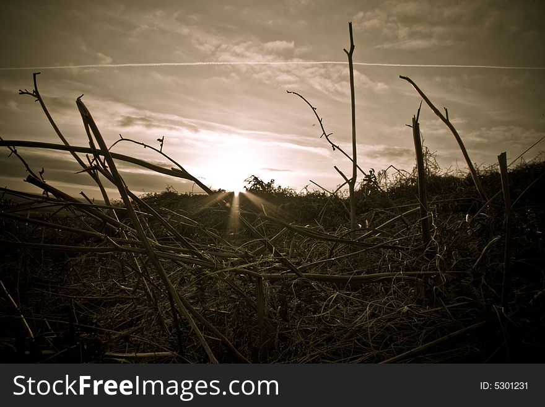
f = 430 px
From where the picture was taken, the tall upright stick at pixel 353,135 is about 47 inches away.
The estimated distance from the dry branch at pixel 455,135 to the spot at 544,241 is 14 inches.
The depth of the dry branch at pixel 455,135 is 45 inches.
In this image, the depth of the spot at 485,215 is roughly 47 inches.
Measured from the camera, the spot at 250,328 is 43 inches away.
